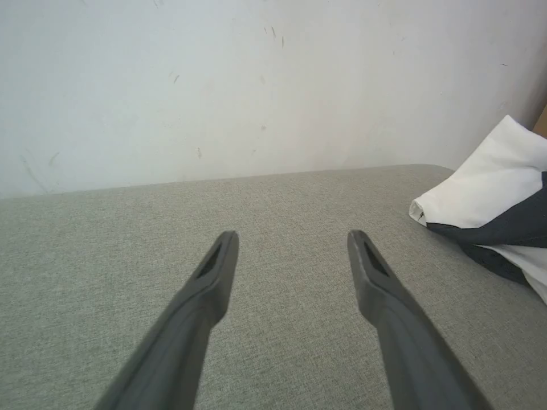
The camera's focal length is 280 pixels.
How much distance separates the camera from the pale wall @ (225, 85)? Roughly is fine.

20 inches or so.

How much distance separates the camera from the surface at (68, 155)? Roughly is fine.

19 inches or so.

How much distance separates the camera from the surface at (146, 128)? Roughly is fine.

20 inches or so.

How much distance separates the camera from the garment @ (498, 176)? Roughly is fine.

11 inches or so.

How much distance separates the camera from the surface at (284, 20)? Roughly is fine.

19 inches or so.

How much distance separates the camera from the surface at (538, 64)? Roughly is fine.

29 inches or so.

